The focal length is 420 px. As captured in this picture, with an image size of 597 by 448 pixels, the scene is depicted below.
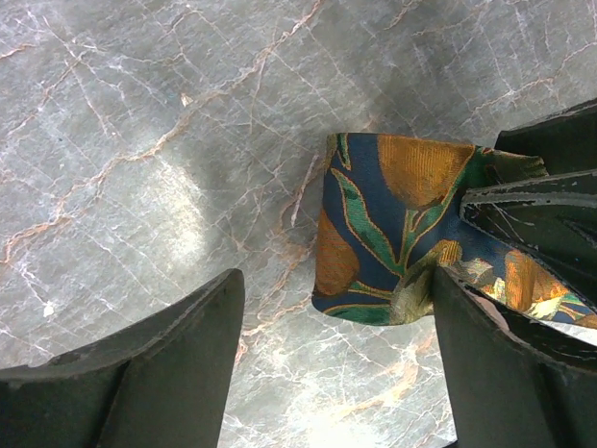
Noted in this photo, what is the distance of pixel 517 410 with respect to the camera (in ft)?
0.239

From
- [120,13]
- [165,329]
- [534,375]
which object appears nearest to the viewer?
[534,375]

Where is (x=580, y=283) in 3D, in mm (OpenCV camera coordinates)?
(86, 18, 118)

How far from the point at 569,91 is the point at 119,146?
7.72 inches

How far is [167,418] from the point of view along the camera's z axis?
8.6 centimetres

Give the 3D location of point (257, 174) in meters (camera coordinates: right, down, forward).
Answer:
(-0.017, -0.021, 0.178)

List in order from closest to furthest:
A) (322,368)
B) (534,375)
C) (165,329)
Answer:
(534,375), (165,329), (322,368)

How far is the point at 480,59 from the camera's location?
0.172 metres

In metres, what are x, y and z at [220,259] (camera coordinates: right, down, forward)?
(-0.033, 0.015, 0.185)

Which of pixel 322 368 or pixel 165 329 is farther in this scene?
pixel 322 368

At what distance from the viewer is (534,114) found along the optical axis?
178mm

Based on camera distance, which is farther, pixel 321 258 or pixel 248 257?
pixel 248 257

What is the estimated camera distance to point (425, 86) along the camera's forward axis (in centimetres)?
17.3

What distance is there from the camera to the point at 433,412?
0.691ft

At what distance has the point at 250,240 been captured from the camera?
184mm

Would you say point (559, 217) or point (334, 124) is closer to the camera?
point (559, 217)

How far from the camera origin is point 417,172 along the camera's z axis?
0.133 meters

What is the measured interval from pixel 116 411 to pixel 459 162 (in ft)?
0.382

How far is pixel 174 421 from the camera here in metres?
0.089

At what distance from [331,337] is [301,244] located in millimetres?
48

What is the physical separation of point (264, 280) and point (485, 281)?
0.094 m

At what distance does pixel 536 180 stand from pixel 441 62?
0.081 metres

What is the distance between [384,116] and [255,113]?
0.177ft
